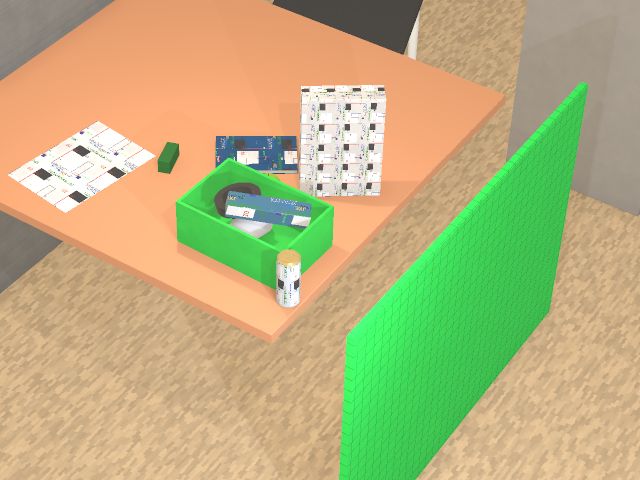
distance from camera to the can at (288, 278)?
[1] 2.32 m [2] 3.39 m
2
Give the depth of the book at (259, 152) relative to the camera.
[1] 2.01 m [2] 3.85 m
2
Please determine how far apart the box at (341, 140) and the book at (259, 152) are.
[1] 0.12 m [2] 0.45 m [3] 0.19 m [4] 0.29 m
4
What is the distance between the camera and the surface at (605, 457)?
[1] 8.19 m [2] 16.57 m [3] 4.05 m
3
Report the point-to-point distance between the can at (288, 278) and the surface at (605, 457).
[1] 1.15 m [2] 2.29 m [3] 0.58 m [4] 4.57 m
1
